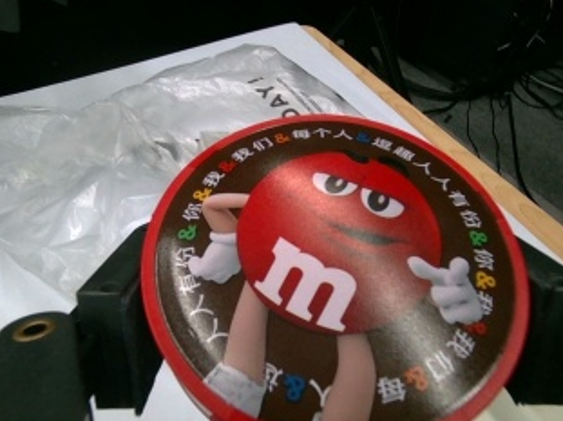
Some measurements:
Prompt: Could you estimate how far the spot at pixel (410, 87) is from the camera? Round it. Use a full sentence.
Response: Seen from the camera, the spot at pixel (410, 87) lies at a depth of 158 cm.

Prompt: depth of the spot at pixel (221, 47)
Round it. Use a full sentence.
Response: Measured from the camera, the spot at pixel (221, 47) is 52 cm away.

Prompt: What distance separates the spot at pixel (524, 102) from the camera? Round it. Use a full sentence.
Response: From where the picture was taken, the spot at pixel (524, 102) is about 154 cm away.

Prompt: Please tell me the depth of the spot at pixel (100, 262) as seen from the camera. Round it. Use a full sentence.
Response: From the viewpoint of this photo, the spot at pixel (100, 262) is 31 cm away.

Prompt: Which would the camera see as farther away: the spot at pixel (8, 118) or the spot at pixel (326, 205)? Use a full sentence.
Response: Of the two, the spot at pixel (8, 118) and the spot at pixel (326, 205), the farther is the spot at pixel (8, 118).

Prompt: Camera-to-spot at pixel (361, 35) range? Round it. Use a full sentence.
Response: The photo places the spot at pixel (361, 35) at a depth of 148 cm.

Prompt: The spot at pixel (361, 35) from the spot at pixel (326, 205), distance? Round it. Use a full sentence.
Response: Taking depth into account, the spot at pixel (361, 35) and the spot at pixel (326, 205) are 159 cm apart.

